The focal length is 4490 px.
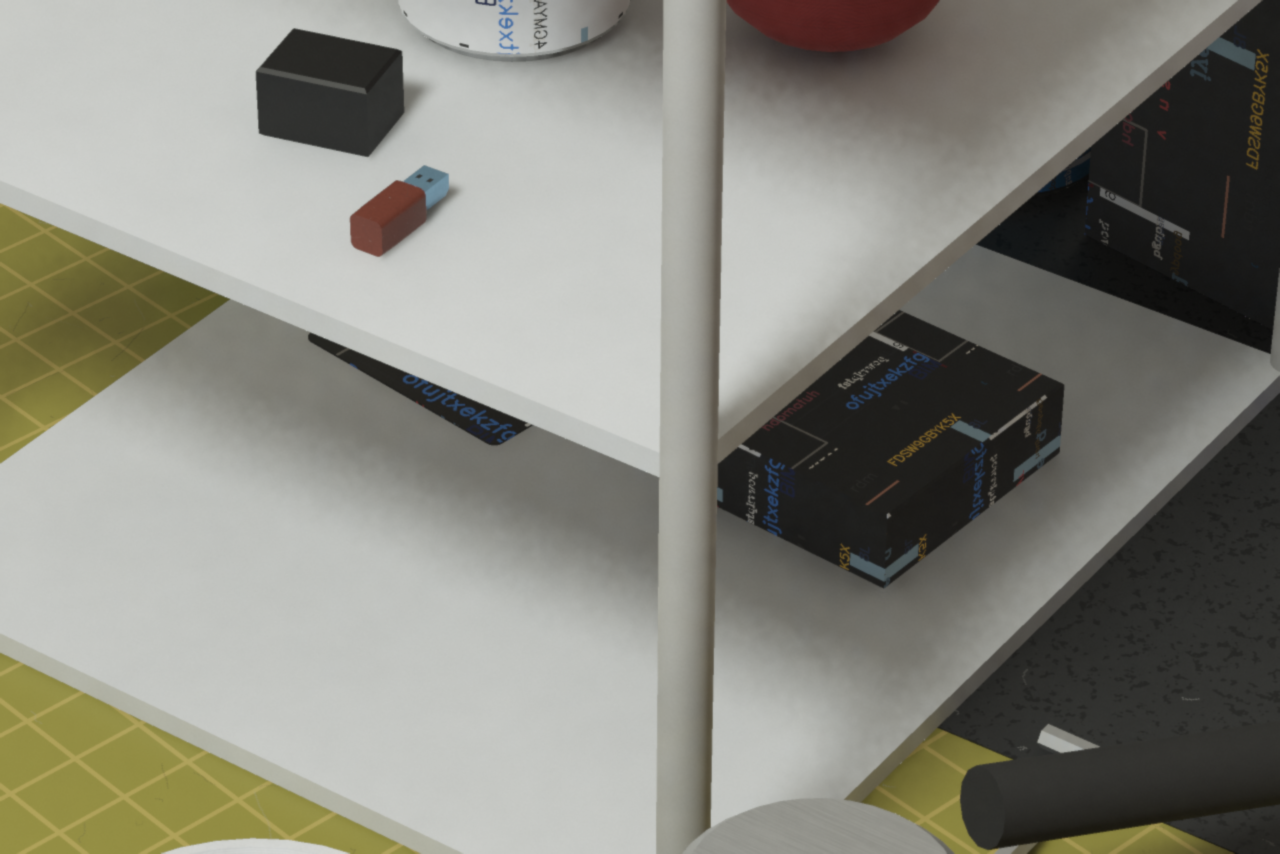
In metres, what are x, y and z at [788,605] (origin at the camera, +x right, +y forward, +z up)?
(0.043, 1.315, -0.052)

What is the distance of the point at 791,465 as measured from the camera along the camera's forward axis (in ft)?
4.350

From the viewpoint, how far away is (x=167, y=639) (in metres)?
1.301

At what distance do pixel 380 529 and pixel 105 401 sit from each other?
4.35 inches

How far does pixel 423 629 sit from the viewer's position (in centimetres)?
130.5

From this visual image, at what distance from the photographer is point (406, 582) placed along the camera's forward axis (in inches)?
52.10

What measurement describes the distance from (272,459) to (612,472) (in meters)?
0.104

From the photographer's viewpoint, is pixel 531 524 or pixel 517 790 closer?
pixel 517 790

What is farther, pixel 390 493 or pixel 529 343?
pixel 390 493

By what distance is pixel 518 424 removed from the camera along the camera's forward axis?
1388 millimetres

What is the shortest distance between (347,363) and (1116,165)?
26.1 centimetres

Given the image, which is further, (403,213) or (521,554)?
(521,554)

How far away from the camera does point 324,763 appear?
1.256 meters

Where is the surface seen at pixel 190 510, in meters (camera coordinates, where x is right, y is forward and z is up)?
(-0.135, 1.352, -0.025)

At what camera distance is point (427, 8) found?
1.250 metres

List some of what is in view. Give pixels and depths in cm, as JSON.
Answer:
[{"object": "block", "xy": [330, 92], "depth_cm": 120.3}]

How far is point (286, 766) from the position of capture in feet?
4.116

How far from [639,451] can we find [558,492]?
25.6cm
